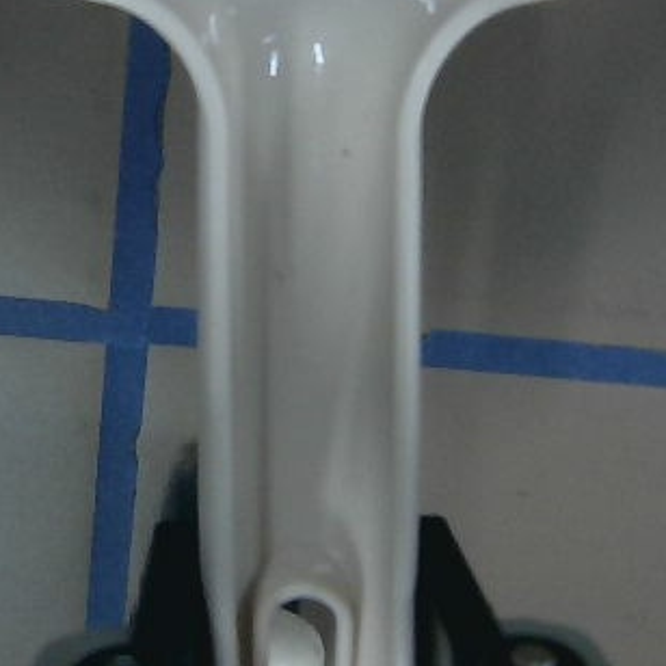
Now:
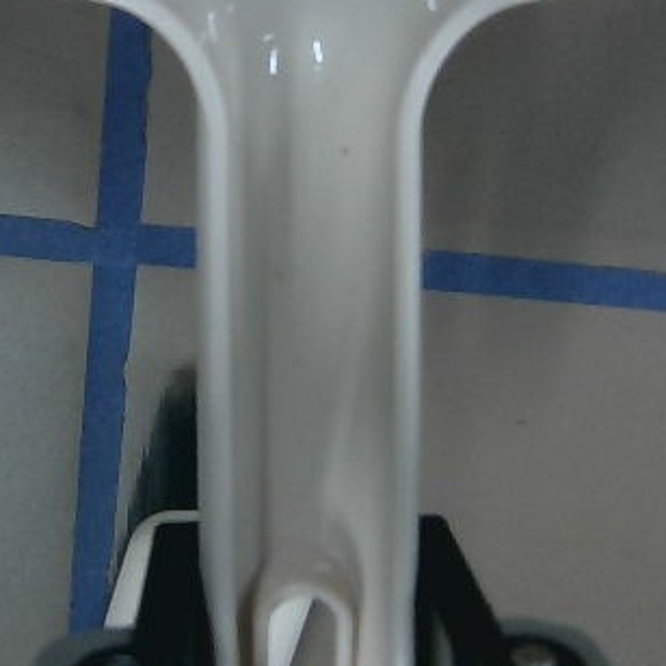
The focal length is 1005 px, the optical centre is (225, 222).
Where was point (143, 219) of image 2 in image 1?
[155, 301]
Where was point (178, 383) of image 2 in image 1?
[187, 458]
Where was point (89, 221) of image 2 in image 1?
[102, 304]
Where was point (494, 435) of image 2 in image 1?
[496, 506]
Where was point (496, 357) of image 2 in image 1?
[497, 432]
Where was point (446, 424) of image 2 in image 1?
[449, 496]
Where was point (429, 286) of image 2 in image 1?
[431, 364]
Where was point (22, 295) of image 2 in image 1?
[37, 373]
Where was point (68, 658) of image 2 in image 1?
on the gripper
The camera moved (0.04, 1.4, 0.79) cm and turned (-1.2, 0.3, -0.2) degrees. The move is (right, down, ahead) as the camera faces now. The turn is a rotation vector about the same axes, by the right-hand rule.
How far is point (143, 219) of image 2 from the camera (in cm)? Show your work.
Same point in image 1: (155, 301)
Lens distortion: small
Corrected for the turn = (155, 301) rotated by (1.2, -0.3, 0.2) degrees = (150, 280)
Shift in y = 280 - 219 = 61 px
Pixels from centre = 280 - 222 = 58 px
Depth = (focal length * move down - pixels from centre * move ahead) / shift = (1005 * 1.4 - 58 * 0.79) / 61 = (1407 - 45.82) / 61 = 1361.18 / 61 = 22.3 cm
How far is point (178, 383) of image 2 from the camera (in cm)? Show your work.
Same point in image 1: (187, 458)
Lens distortion: small
Corrected for the turn = (187, 458) rotated by (1.2, -0.3, 0.2) degrees = (181, 436)
Shift in y = 436 - 383 = 53 px
Pixels from centre = 436 - 222 = 214 px
Depth = (focal length * move down - pixels from centre * move ahead) / shift = (1005 * 1.4 - 214 * 0.79) / 53 = (1407 - 169.06) / 53 = 1237.94 / 53 = 23.4 cm
